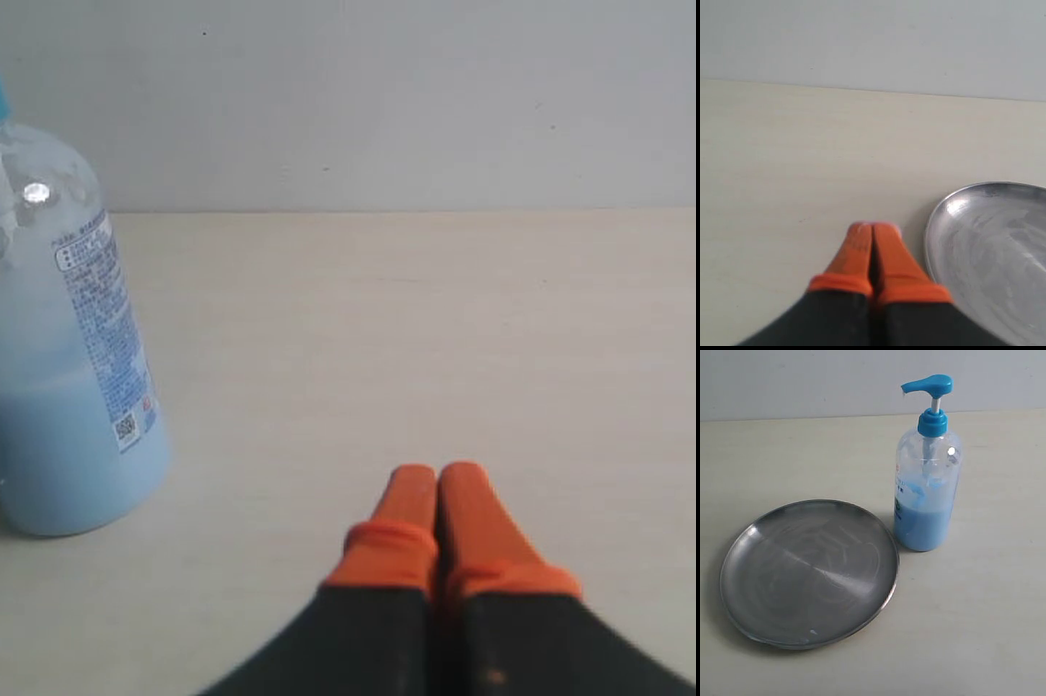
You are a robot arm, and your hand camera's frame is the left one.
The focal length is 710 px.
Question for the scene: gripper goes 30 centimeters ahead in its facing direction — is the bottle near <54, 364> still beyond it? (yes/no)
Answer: No
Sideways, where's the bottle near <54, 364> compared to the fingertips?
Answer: 16.2 centimeters left.
